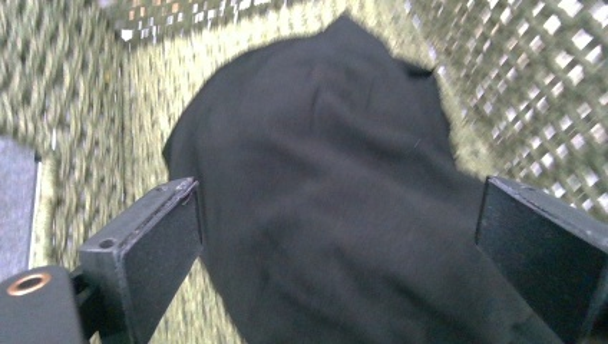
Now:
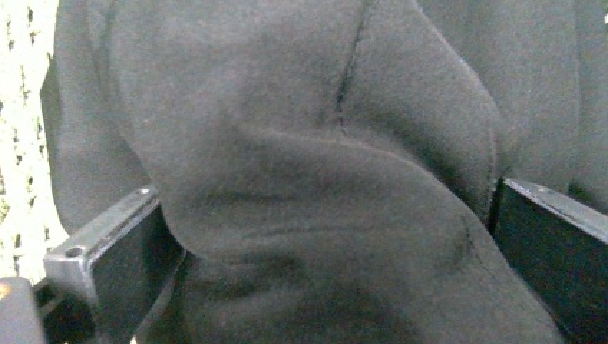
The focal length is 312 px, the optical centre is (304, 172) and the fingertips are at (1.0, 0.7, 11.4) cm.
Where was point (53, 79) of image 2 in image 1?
[170, 142]
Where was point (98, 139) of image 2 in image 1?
[193, 186]
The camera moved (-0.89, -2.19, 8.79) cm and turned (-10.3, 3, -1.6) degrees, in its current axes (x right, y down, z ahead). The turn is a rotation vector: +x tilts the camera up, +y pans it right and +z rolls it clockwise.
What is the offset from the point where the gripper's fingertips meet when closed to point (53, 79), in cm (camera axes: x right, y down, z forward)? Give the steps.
Same point in image 1: (170, 142)
Lens distortion: small
With the camera's turn undone = (170, 142) rotated by (10.3, -3, 1.6) degrees = (147, 78)
Disparity in x = 147 - 53 = 94 px
Pixels from centre = 147 - 304 = -157 px
Depth = (focal length * move right - pixels from centre * move ahead) / disparity = (312 * (-0.89) - (-157) * 8.79) / 94 = (-277.68 - (-1380.03)) / 94 = 1102.35 / 94 = 11.7 cm
Right of the camera = (x - centre x) * depth / focal length = (53 - 304) * 11.7 / 312 = -9.4 cm
Down from the camera = (y - centre y) * depth / focal length = (79 - 172) * 11.7 / 312 = -3.5 cm
Offset = (right, down, depth) - fingertips = (-9.4, -3.5, 11.7) - (1.0, 0.7, 11.4) = (-10.4, -4.2, 0.3) cm
Would closing now pinch that exact spot? no
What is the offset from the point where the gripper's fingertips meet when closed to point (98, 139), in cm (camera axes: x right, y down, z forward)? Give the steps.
Same point in image 1: (193, 186)
Lens distortion: small
With the camera's turn undone = (193, 186) rotated by (10.3, -3, 1.6) degrees = (174, 126)
Disparity in x = 174 - 98 = 76 px
Pixels from centre = 174 - 304 = -130 px
Depth = (focal length * move right - pixels from centre * move ahead) / disparity = (312 * (-0.89) - (-130) * 8.79) / 76 = (-277.68 - (-1142.7)) / 76 = 865.02 / 76 = 11.4 cm
Right of the camera = (x - centre x) * depth / focal length = (98 - 304) * 11.4 / 312 = -7.5 cm
Down from the camera = (y - centre y) * depth / focal length = (139 - 172) * 11.4 / 312 = -1.2 cm
Offset = (right, down, depth) - fingertips = (-7.5, -1.2, 11.4) - (1.0, 0.7, 11.4) = (-8.5, -1.9, 0.0) cm
Would closing now pinch that exact spot? no
